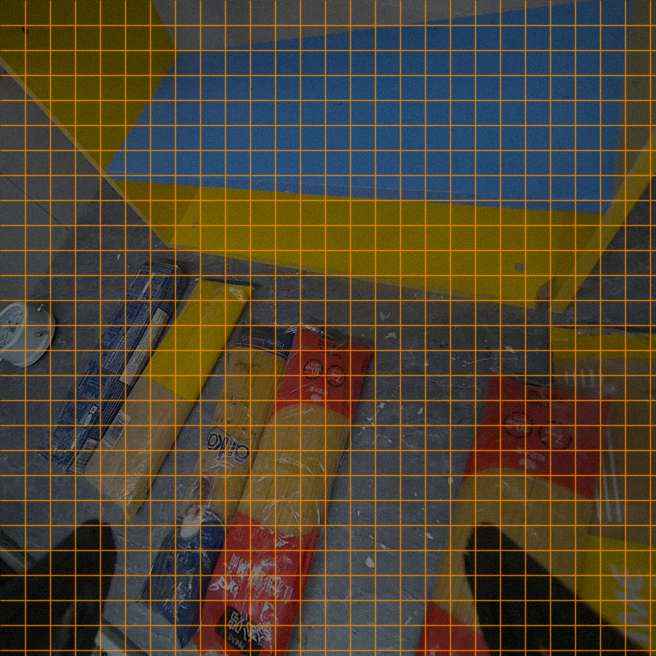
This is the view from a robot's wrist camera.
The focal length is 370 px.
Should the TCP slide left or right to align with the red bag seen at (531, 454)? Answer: To center on the red bag seen at (531, 454), the arm must translate right.
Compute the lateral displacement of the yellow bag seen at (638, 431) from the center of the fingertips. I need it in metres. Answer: I need to move sideways to line up with the yellow bag seen at (638, 431), and the move is 0.266 meters to the right.
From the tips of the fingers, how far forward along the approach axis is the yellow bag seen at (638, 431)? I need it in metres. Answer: In the pointing direction, the distance still to close between the jaws and the yellow bag seen at (638, 431) is 0.149 meters.
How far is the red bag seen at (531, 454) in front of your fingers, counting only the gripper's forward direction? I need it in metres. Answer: The gripper's remaining advance to be level with the red bag seen at (531, 454) is 0.148 meters.
